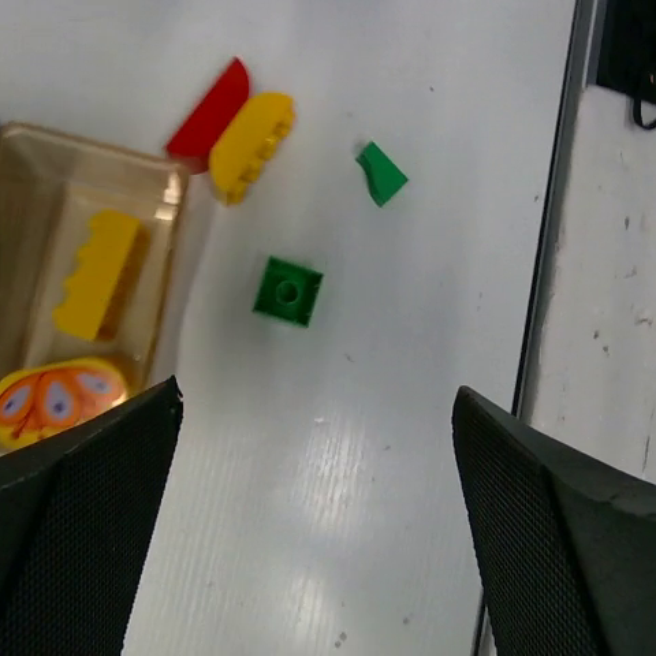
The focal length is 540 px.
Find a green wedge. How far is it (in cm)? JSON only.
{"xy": [380, 174], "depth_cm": 31.1}
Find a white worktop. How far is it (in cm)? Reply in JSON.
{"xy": [433, 342], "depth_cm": 32.9}
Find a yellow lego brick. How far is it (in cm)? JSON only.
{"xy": [103, 274], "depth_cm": 25.9}
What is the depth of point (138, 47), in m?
0.30
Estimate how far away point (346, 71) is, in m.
0.32
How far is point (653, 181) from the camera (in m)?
0.36
